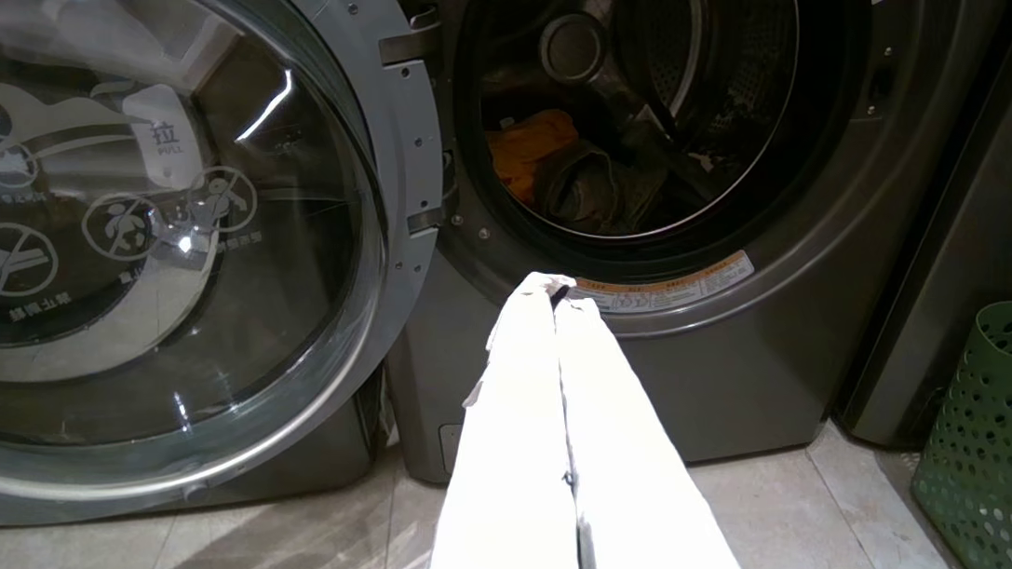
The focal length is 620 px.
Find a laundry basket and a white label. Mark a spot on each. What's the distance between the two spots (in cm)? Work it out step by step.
Laundry basket: pixel (1003, 478), depth ≈ 73.1 cm
White label: pixel (627, 299), depth ≈ 77.2 cm
Gap across the image ≈ 49.4 cm
Depth gap = 77.2 - 73.1 = 4.1 cm
Distance = sqrt(gap across the image^2 + depth gap^2) = sqrt(49.4^2 + 4.1^2) = 49.6 cm
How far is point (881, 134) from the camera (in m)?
0.680
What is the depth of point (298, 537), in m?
0.894
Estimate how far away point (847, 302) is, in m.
0.793
